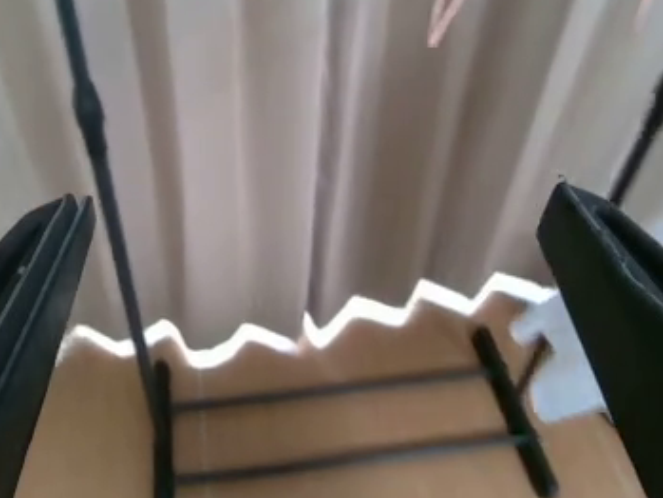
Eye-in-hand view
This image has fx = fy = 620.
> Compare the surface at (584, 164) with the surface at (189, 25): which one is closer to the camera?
the surface at (189, 25)
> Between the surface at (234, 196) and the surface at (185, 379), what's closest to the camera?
the surface at (234, 196)
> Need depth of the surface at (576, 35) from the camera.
103.7 cm
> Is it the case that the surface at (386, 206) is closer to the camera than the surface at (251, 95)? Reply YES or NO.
NO
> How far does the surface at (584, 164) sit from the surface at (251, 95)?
69.7 cm
